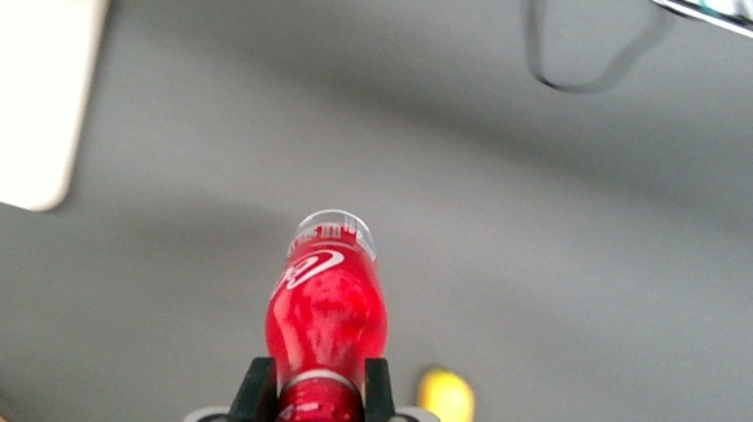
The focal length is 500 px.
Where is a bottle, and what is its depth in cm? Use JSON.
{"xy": [328, 312], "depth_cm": 17.0}
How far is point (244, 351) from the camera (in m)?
0.554
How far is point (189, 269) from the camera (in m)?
0.542
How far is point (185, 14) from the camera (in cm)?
51.0
